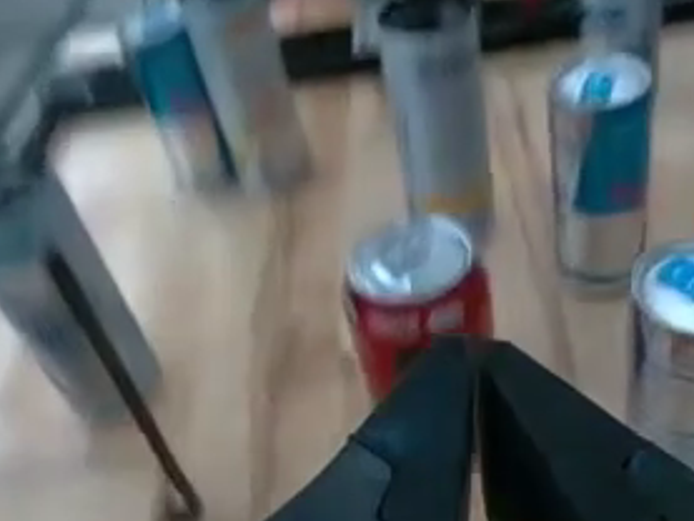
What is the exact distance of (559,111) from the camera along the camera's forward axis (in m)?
0.404

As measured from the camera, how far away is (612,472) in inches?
2.64

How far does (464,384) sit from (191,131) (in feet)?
1.751

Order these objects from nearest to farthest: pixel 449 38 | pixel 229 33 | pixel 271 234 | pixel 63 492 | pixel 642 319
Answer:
1. pixel 642 319
2. pixel 63 492
3. pixel 449 38
4. pixel 229 33
5. pixel 271 234

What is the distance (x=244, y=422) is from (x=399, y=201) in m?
0.199

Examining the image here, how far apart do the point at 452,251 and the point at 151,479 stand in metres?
0.178

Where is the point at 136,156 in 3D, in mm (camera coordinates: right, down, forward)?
(-176, -88, 694)

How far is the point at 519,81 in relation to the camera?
0.664m

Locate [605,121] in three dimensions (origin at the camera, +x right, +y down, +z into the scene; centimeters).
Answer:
(12.8, -6.9, 39.1)

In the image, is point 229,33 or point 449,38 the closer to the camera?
point 449,38

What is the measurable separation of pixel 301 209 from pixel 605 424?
523 millimetres

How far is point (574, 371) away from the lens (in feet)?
1.435

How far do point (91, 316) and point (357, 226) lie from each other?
26.6cm

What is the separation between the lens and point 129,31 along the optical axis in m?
0.560

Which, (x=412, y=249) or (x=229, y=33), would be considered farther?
(x=229, y=33)

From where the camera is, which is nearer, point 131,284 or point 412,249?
point 412,249

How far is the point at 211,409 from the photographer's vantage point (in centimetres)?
47.4

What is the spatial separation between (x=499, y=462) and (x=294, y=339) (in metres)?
0.416

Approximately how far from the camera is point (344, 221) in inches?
22.64

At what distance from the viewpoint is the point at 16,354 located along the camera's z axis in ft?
1.785

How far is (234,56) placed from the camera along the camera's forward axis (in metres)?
0.546

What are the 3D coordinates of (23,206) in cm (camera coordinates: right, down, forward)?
(-15.1, -2.6, 39.1)

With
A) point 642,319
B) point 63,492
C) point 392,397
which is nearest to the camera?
point 392,397
